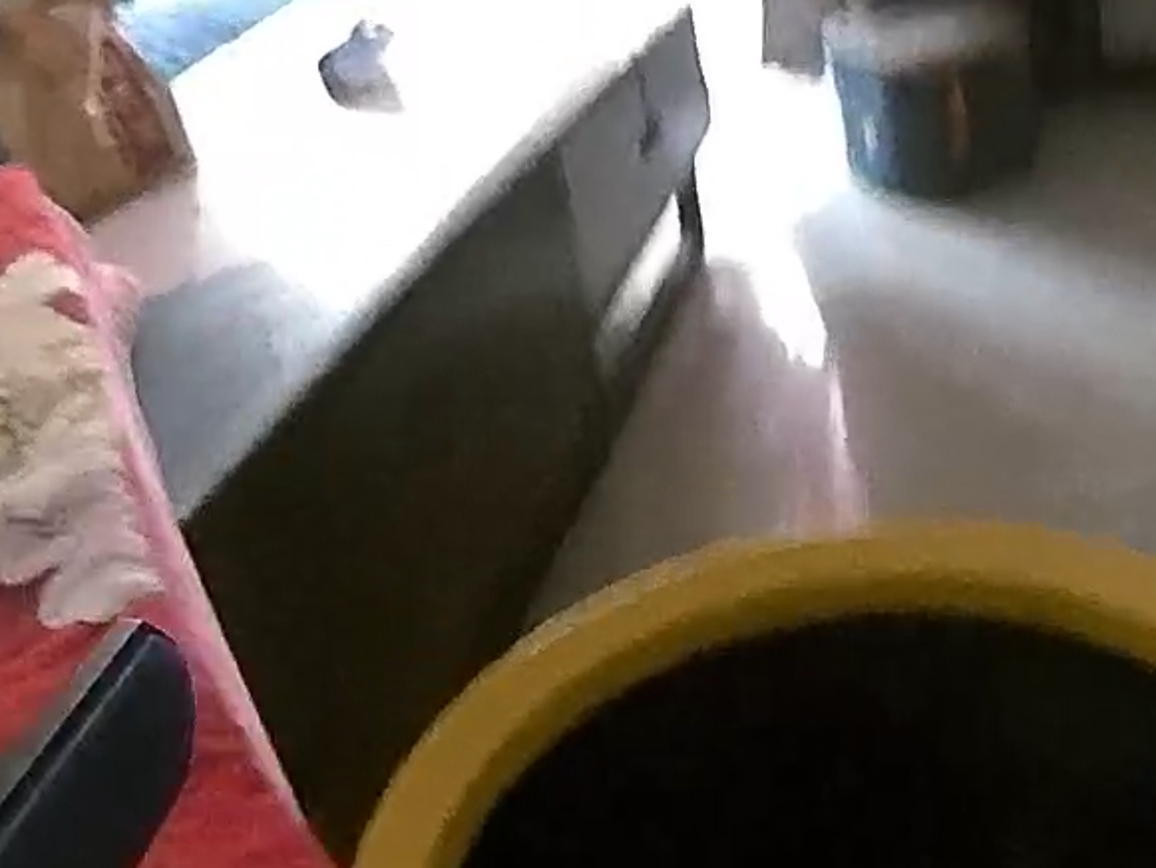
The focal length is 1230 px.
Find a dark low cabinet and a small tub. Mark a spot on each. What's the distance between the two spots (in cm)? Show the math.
Dark low cabinet: at (458, 273), depth: about 98.1 cm
Small tub: at (922, 90), depth: about 178.7 cm
Offset across the image: about 61.7 cm
Depth offset = 178.7 - 98.1 = 80.6 cm
Distance = sqrt(offset across the image^2 + depth offset^2) = sqrt(61.7^2 + 80.6^2) = 101.5 cm
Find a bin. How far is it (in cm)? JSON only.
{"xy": [836, 580], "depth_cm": 38.4}
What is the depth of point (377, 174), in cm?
110.9
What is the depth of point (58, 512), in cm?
36.0
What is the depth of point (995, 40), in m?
1.797
